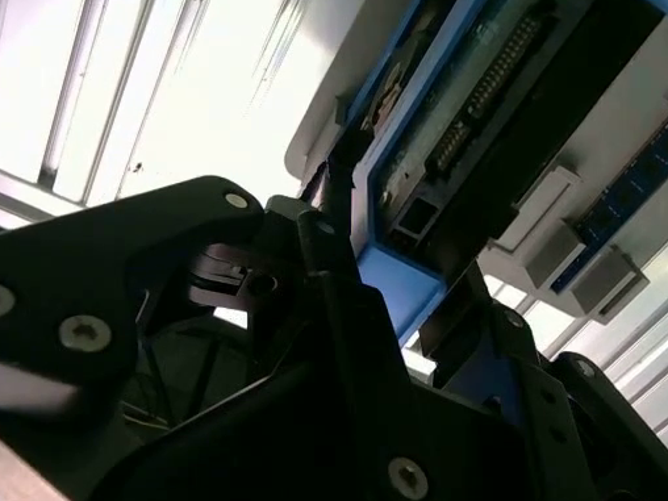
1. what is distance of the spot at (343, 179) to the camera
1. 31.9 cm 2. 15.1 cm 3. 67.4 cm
2
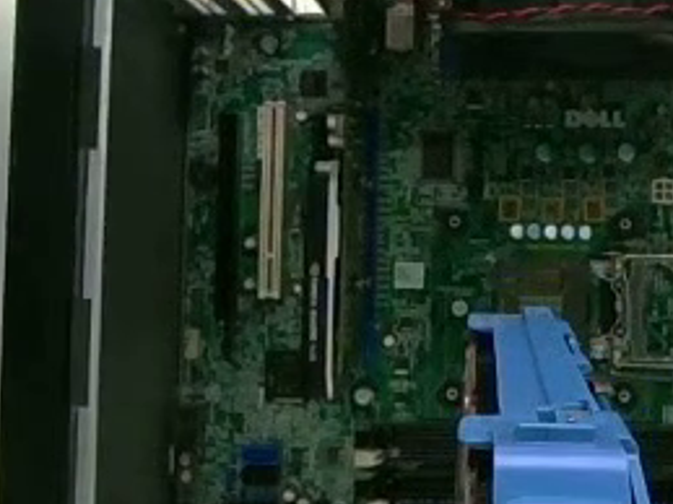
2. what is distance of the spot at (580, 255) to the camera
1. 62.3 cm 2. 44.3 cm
2
